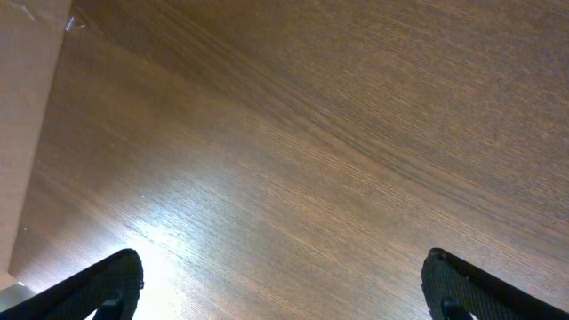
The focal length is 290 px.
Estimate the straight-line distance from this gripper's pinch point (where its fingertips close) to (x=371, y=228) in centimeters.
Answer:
20.4

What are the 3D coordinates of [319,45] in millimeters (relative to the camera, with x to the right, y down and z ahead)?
(32, -108, 271)

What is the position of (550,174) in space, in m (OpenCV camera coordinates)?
(0.217, 0.011, 0.234)

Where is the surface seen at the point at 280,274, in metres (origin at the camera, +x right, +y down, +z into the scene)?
(-0.005, 0.123, 0.312)

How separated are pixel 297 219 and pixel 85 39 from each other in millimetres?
329

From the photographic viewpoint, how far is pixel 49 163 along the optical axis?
1.266ft

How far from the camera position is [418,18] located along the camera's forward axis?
0.806ft

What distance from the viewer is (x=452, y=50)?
0.241 metres

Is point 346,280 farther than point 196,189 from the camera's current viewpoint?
No

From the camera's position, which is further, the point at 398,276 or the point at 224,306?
the point at 224,306

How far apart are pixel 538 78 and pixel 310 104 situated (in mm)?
185

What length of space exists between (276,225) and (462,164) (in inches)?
7.27

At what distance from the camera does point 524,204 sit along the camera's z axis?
9.50 inches

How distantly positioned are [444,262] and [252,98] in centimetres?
24.5

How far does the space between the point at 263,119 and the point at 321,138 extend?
62mm

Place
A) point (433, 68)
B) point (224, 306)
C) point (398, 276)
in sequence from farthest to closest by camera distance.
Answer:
point (224, 306) → point (398, 276) → point (433, 68)

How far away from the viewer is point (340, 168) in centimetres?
28.0

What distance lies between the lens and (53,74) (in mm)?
363

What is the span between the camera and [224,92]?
0.993 ft

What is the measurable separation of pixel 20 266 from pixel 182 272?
0.945ft

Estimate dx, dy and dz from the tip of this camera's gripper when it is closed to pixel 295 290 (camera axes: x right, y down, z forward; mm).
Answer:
(12, 105, 214)

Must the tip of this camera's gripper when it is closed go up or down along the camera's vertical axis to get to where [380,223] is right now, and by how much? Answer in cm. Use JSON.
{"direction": "down", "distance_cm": 2.6}

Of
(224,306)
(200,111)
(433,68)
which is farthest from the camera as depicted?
(224,306)

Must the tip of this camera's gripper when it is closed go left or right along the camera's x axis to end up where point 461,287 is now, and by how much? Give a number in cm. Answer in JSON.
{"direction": "right", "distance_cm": 4.8}

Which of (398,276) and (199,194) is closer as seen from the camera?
(398,276)

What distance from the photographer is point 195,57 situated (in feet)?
1.007

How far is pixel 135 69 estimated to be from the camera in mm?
329
